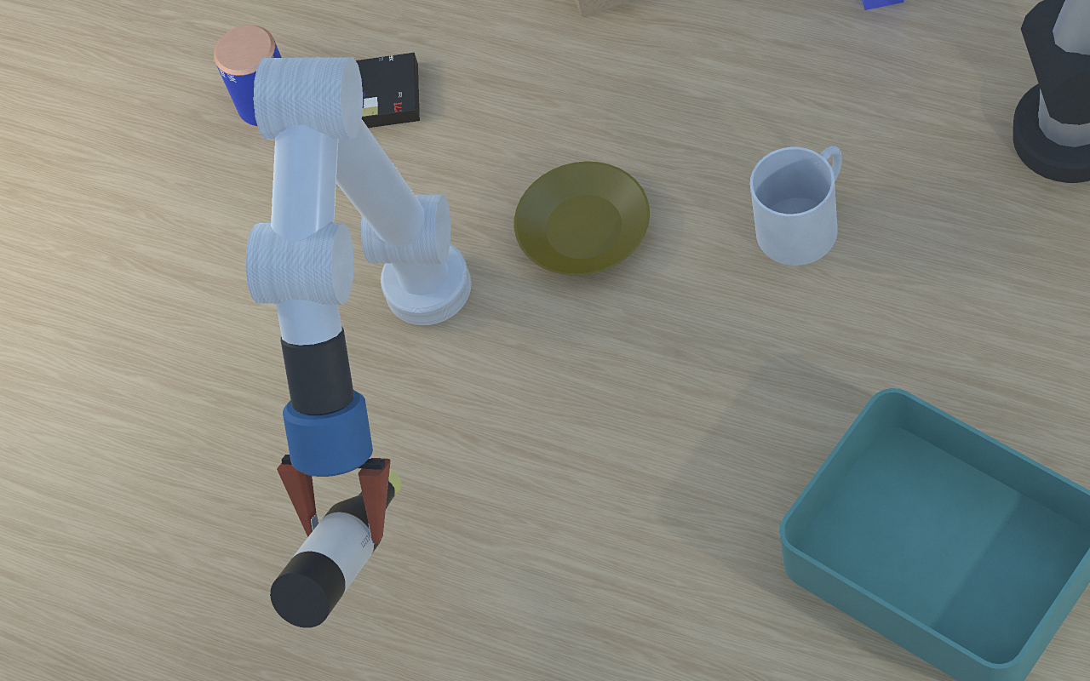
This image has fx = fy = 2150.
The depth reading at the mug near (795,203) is 2.4m.
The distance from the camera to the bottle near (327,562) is 2.0m.
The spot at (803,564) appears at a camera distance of 2.1m.
